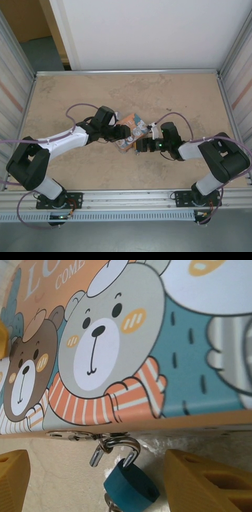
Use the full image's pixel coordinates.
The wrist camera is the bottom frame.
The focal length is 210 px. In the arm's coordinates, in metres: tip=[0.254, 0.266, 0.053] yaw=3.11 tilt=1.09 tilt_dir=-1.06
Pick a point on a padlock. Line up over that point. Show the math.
Padlock: at (132, 489)
Spot straight below the gripper: (123, 464)
Error right in the picture ~ 0.004 m
Error up in the picture ~ -0.011 m
Picture right, in the arm's axes = (cos(yaw), sin(yaw)) = (cos(3.11), sin(3.11)) = (-1.000, 0.032)
Picture up, in the arm's axes = (-sin(yaw), cos(yaw)) = (-0.032, -1.000)
Move = error right * picture right + error up * picture up = 0.004 * (-1.000, 0.032) + (-0.011) * (-0.032, -1.000) = (-0.004, 0.011) m
New position = tip + move = (0.254, 0.266) + (-0.004, 0.011) = (0.250, 0.277) m
Length of the move = sqrt((-0.004)**2 + 0.011**2) = 0.012 m
Lined up before moving (within 0.02 m)? 0.012 < 0.02, so yes
